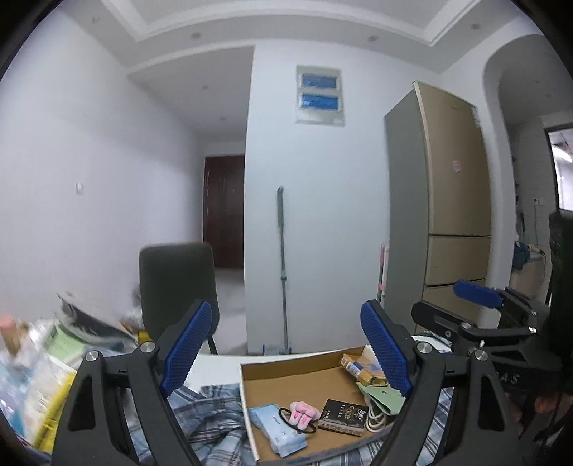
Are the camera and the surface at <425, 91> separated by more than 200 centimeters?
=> No
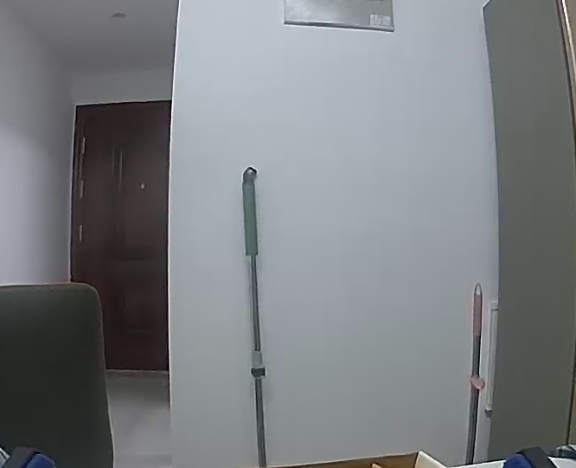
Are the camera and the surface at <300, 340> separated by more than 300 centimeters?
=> No
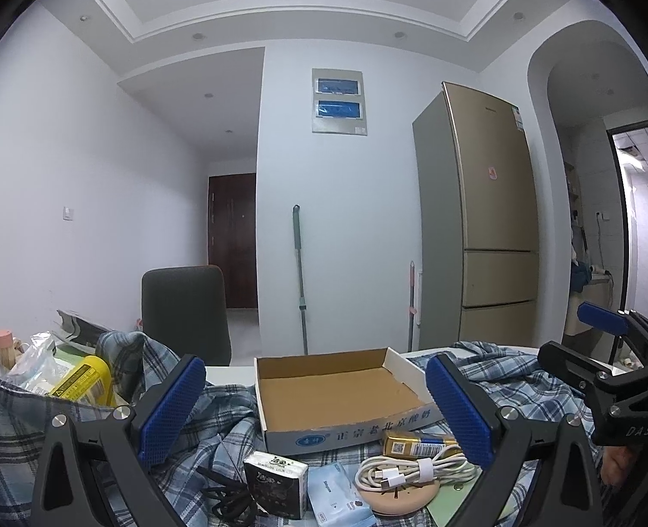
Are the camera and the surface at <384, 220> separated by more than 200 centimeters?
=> No
